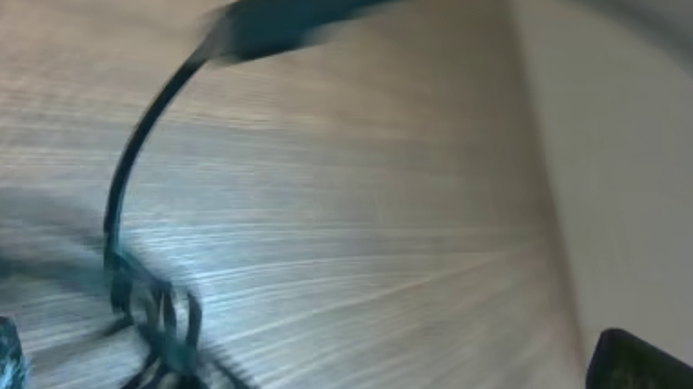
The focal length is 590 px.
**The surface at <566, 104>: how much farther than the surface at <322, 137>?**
Something like 43.2 centimetres.

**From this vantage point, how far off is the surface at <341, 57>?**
Estimated at 45.1 centimetres.

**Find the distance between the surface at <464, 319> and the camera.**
The depth is 55.3 centimetres.

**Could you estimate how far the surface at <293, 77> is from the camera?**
I'd estimate 39.9 centimetres.

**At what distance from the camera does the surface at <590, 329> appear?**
Maybe 84.7 centimetres.

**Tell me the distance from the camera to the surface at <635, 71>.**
It's roughly 79.6 centimetres from the lens.

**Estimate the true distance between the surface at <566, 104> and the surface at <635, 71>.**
About 9.7 centimetres, straight-line.

